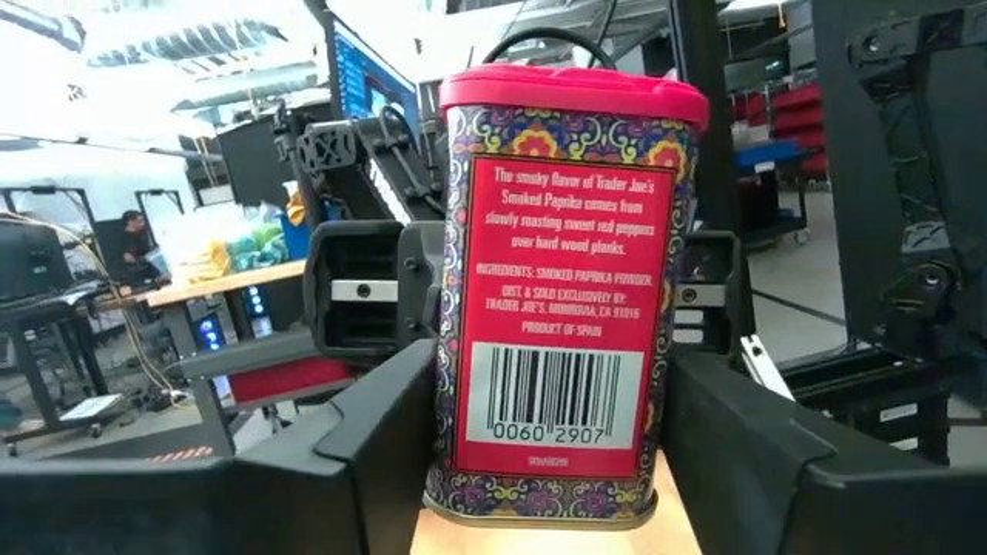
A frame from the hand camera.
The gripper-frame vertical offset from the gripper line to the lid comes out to 2 inches up.
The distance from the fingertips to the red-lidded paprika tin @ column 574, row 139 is 2 inches.
